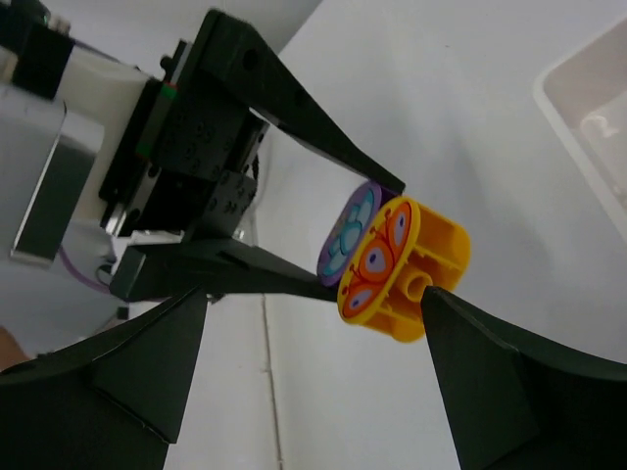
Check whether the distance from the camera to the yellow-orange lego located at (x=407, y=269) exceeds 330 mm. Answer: No.
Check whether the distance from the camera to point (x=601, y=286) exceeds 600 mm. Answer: No.
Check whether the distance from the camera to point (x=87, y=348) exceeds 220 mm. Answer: No.
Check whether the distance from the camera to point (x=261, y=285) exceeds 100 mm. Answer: Yes.
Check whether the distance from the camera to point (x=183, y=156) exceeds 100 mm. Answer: Yes.
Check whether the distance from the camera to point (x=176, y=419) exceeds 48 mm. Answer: Yes.
